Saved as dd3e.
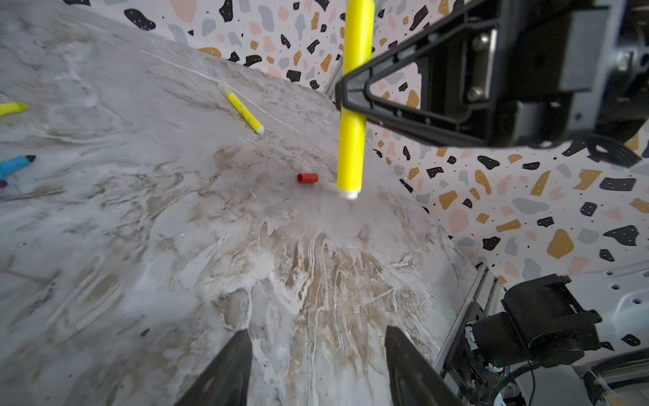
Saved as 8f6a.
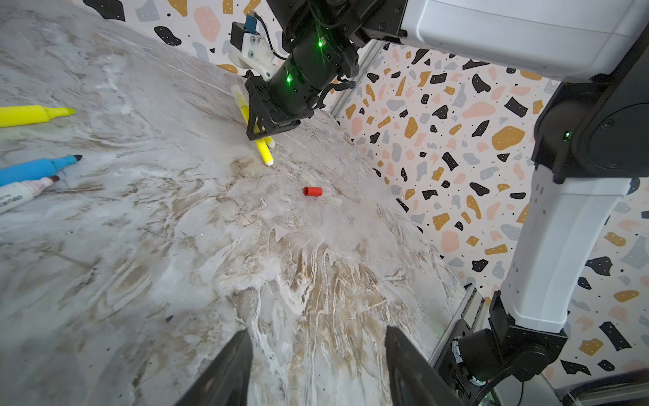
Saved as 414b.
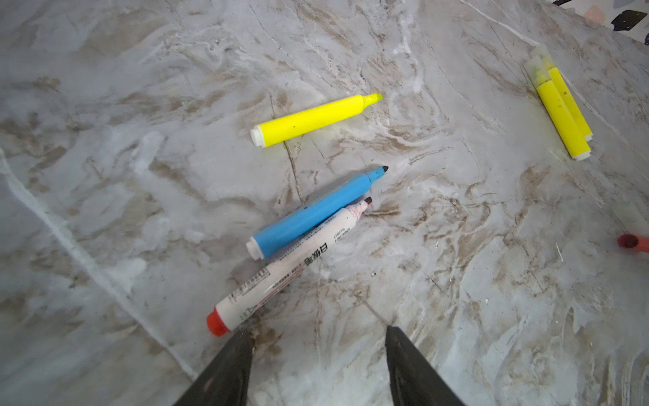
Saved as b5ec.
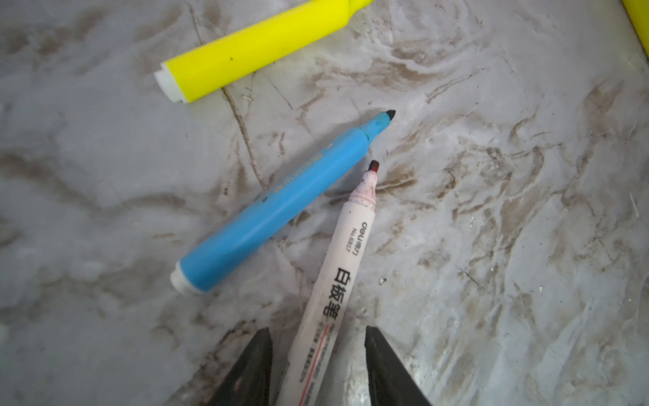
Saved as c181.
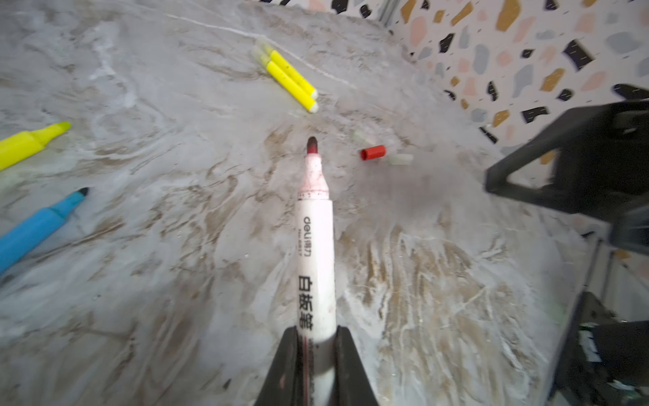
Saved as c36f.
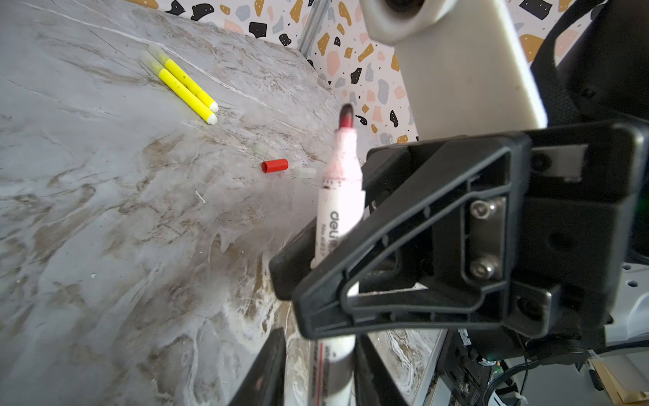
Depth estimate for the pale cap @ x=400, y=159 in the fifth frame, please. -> ~34.5 centimeters
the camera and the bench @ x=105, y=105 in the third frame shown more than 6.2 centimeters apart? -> Yes
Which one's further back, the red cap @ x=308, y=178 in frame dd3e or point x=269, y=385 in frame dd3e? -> The red cap @ x=308, y=178 in frame dd3e
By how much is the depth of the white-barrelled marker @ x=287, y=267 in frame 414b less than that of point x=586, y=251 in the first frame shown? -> 35.8 centimeters
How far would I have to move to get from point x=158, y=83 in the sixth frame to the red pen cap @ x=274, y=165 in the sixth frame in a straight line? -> ~19.4 centimeters
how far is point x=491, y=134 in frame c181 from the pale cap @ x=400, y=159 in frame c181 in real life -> ~40.3 centimeters
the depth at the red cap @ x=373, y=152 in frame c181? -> ~32.6 centimeters
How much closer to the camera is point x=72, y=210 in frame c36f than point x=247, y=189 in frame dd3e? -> 13.2 centimeters
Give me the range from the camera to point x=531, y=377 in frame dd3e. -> ~40.7 centimeters
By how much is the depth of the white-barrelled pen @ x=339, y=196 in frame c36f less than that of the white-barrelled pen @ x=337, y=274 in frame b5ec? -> 2.5 centimeters
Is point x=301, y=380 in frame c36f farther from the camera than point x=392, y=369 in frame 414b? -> Yes
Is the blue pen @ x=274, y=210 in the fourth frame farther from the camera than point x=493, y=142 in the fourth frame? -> No
